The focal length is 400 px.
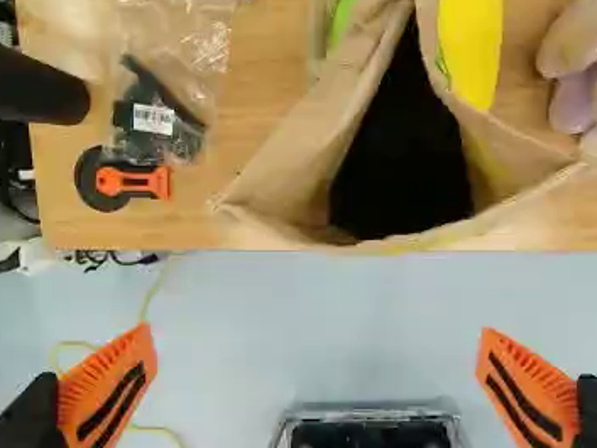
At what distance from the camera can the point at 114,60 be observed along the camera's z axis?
551 mm

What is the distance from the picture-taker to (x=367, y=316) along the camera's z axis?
3.971 ft

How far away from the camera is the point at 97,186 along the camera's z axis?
1.825 ft

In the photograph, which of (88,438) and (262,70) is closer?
(88,438)

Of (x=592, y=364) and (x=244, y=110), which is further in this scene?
(x=592, y=364)

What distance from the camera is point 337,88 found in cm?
23.8

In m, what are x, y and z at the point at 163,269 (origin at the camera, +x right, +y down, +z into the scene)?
(-0.431, 0.149, 1.304)

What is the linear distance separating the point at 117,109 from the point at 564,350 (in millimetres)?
1276

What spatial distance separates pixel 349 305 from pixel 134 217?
0.792m

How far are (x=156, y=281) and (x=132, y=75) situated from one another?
0.888 m

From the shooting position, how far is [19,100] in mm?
456

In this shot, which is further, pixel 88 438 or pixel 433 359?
pixel 433 359

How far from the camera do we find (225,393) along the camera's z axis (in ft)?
4.300

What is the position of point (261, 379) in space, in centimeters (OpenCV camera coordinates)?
(-12.0, 50.6, 128.6)

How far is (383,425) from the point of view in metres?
1.133

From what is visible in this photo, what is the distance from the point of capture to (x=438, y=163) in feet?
1.597

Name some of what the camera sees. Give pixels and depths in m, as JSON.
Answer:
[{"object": "bag", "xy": [477, 17], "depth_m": 0.374}]

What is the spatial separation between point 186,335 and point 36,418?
51.30 inches
